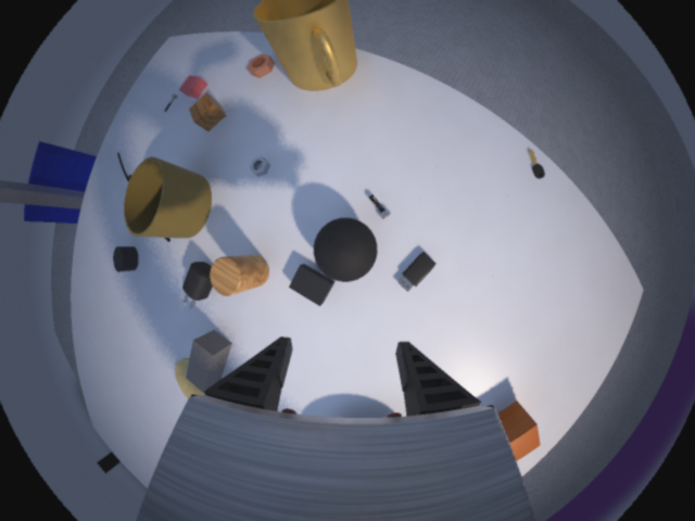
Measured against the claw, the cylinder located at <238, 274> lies left.
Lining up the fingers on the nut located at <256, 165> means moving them 0.10 m to the left and 0.09 m up.
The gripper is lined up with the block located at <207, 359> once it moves 0.16 m to the left and 0.10 m down.
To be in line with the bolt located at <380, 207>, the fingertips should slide 0.03 m to the right.
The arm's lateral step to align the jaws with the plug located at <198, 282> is 0.17 m to the left.
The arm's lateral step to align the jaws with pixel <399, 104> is 0.06 m to the right.
